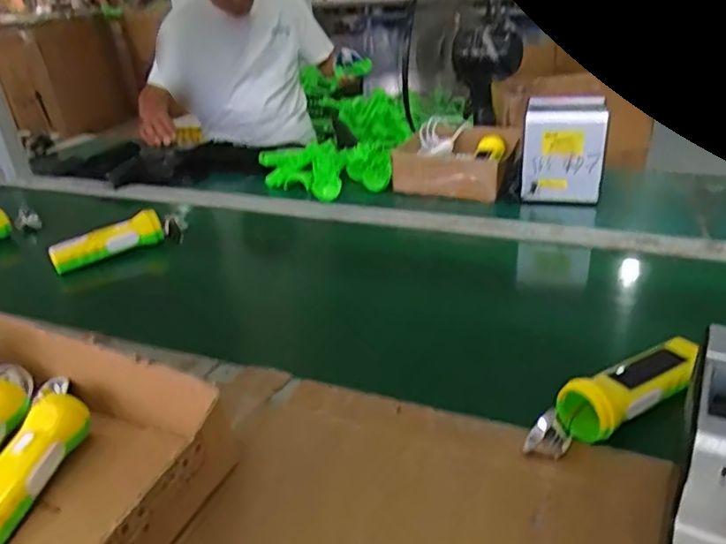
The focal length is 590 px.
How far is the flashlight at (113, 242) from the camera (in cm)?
92.7
